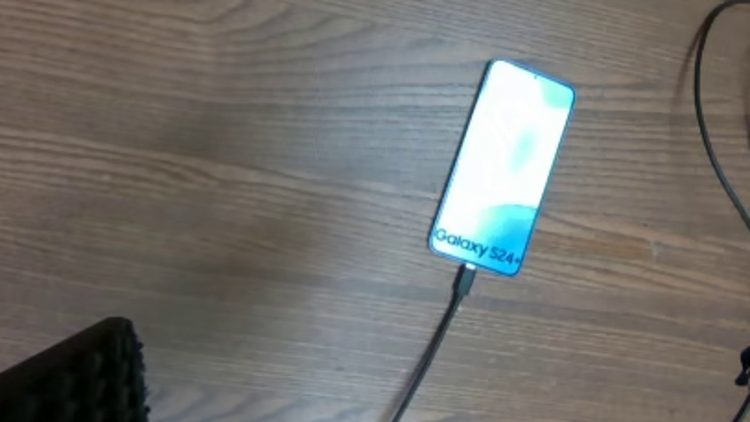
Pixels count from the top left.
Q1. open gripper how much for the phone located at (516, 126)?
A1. roughly 7.3cm

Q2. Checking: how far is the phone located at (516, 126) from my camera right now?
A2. roughly 46.8cm

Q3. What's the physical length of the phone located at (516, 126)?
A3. roughly 15.6cm

